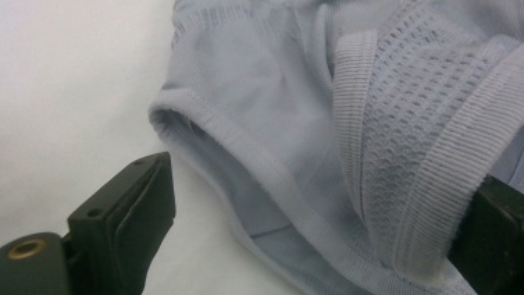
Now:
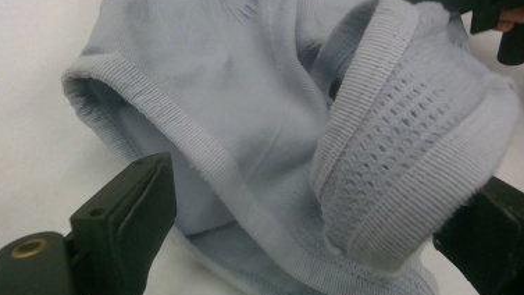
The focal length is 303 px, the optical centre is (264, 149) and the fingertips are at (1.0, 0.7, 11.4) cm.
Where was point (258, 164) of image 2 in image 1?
[312, 176]
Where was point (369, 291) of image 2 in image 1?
out of view
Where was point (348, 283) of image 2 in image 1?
[400, 288]
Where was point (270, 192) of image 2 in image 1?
[324, 201]
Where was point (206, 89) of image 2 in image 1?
[263, 109]
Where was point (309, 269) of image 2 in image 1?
[362, 272]
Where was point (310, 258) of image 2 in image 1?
[363, 262]
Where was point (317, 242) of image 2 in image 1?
[369, 248]
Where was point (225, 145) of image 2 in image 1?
[282, 160]
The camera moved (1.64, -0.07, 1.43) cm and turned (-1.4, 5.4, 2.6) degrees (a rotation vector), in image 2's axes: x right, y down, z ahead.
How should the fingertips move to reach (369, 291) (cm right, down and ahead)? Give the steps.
Same point in image 1: out of view, so can't triangulate
Estimated depth ≈ 12.8 cm
Right of the camera = (x - centre x) · depth / focal length = (369 - 264) · 12.8 / 303 = 4.4 cm
Down from the camera = (y - centre y) · depth / focal length = (291 - 149) · 12.8 / 303 = 6.0 cm
From the fingertips = (right, down, depth) - fingertips = (4.4, 6.0, 12.8) - (1.0, 0.7, 11.4) = (3.4, 5.3, 1.4) cm
Between the fingers? no
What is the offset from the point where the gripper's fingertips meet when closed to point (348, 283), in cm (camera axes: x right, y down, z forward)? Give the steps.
Same point in image 1: (400, 288)
Lens distortion: small, but the parallax is too slight for a reliable depth
Estimated depth ≈ 13.2 cm
Right of the camera = (x - centre x) · depth / focal length = (348 - 264) · 13.2 / 303 = 3.7 cm
Down from the camera = (y - centre y) · depth / focal length = (283 - 149) · 13.2 / 303 = 5.8 cm
From the fingertips = (right, down, depth) - fingertips = (3.7, 5.8, 13.2) - (1.0, 0.7, 11.4) = (2.7, 5.1, 1.8) cm
Between the fingers? no
